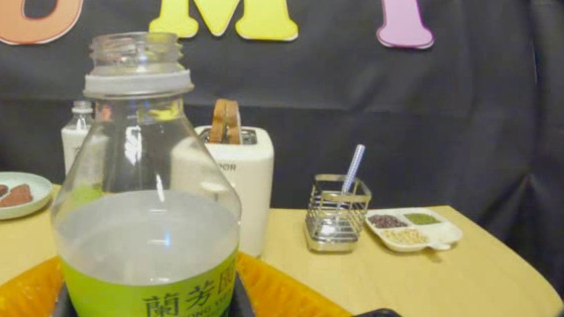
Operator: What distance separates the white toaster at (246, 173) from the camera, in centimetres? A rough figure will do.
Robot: 36 centimetres
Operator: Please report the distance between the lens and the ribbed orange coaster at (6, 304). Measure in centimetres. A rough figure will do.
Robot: 7 centimetres
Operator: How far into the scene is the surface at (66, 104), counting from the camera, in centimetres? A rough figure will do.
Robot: 57 centimetres
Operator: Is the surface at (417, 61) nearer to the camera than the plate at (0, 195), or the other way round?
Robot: the plate at (0, 195)
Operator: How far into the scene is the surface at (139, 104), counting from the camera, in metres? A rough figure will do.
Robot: 0.09 metres
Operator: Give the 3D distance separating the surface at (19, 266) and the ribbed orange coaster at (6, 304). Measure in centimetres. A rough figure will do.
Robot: 30 centimetres
